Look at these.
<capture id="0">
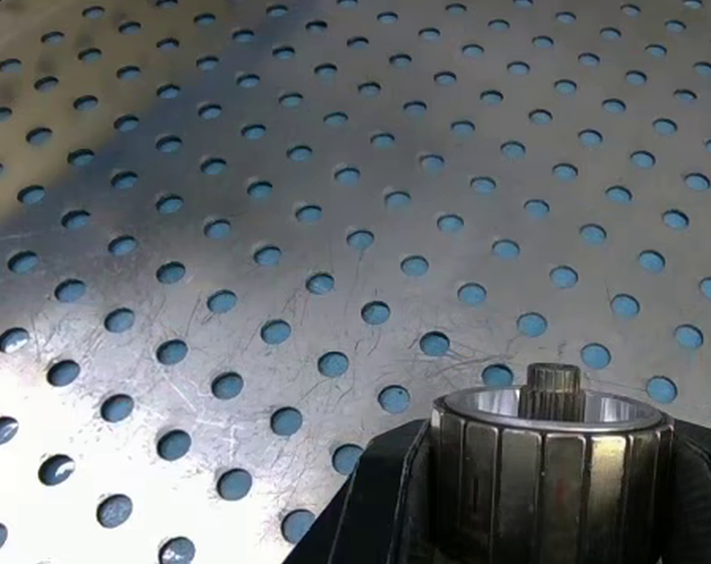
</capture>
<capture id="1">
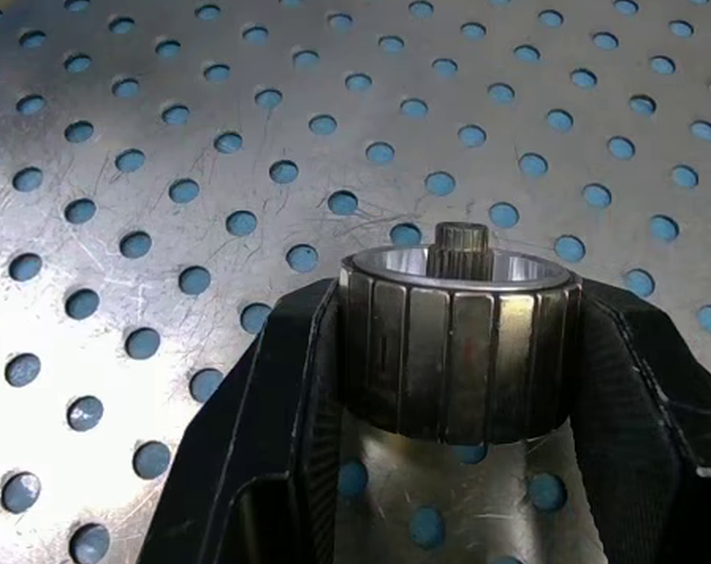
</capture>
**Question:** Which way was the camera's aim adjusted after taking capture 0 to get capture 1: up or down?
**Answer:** down

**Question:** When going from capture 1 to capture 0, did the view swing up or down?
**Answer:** up

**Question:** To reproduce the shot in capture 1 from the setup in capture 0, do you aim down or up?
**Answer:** down

